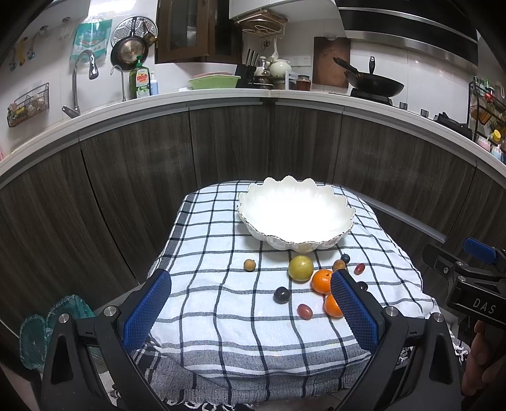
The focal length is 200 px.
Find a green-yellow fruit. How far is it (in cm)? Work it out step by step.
Position in the image: (301, 268)
Opposite edges: (297, 281), (304, 255)
Span in the image = √((304 - 297)² + (281 - 255)²) = 27 px
Real span ≈ 4.8 cm
Distance from the camera = focal length × real span / span in the image = 200 × 4.8 / 27 = 35.6 cm
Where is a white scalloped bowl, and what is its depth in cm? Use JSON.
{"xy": [303, 217], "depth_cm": 50.5}
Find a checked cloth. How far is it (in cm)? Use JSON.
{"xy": [220, 343], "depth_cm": 23.9}
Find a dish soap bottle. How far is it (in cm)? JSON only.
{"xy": [139, 76], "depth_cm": 68.9}
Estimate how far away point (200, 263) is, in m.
0.38
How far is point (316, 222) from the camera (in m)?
0.49
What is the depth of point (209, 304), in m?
0.30
